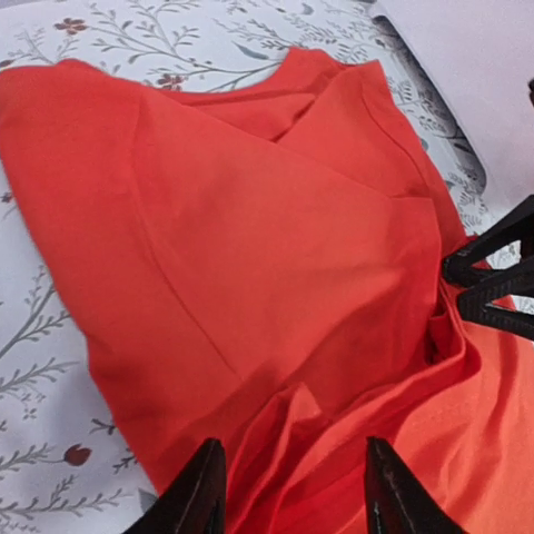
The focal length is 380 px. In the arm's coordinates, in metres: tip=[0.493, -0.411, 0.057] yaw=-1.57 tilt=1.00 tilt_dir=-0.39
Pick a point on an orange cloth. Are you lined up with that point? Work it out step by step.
Orange cloth: at (244, 244)
Where the gripper would land if lowered straight down: (234, 446)
Gap right in the image: about -0.001 m
Gap up in the image: about 0.082 m
Image right, in the arm's axes = (cos(yaw), sin(yaw)) = (cos(-1.57), sin(-1.57)) = (0.001, -1.000)
Image up, in the arm's axes = (-sin(yaw), cos(yaw)) = (1.000, 0.001)
Move = gap right * image right + gap up * image up = -0.001 * (0.001, -1.000) + 0.082 * (1.000, 0.001) = (0.082, 0.001) m
Goal = tip + move = (0.493, -0.411) + (0.082, 0.001) = (0.575, -0.410) m
Length of the move = sqrt(0.082^2 + 0.001^2) = 0.082 m
Lined up (within 0.02 m)? 0.082 >= 0.02, so no
